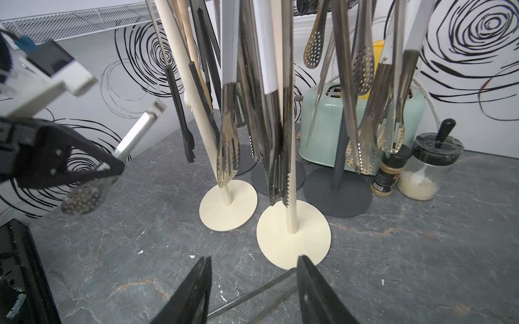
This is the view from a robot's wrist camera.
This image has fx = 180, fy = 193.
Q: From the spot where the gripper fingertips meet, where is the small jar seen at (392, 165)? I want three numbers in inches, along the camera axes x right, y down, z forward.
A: [9.8, -1.7, 9.2]
